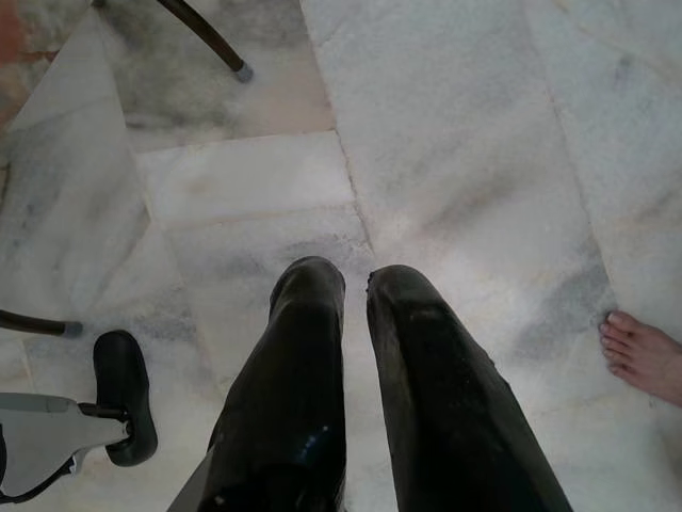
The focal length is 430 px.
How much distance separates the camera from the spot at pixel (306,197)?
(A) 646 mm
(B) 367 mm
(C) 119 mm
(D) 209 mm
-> A
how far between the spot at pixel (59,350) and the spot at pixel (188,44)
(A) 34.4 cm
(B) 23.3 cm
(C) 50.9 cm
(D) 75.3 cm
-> C
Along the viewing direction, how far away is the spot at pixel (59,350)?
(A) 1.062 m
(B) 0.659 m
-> B
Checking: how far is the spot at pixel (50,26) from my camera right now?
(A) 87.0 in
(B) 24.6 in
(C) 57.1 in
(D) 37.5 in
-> B
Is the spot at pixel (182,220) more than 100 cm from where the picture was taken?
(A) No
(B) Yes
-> A
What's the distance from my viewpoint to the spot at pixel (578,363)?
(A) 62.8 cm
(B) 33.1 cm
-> A
